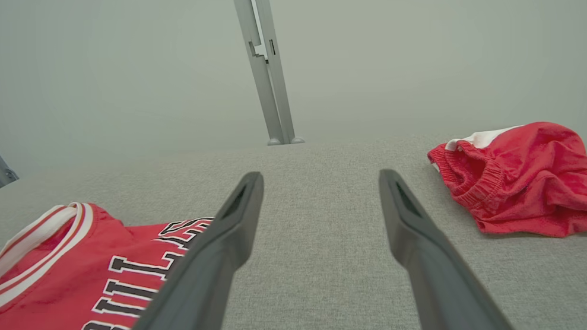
Of point <175, 212> and point <272, 47>, which is a longer way from the camera? Answer in a sentence. -> Point <272, 47> is the more distant one.
How far does point <518, 133> lie from the point of view of this shot? Tell me briefly. -> 305 millimetres or so.
Tell me the distance from the camera to point <351, 121>. Tell me briefly. -> 755 millimetres or so.
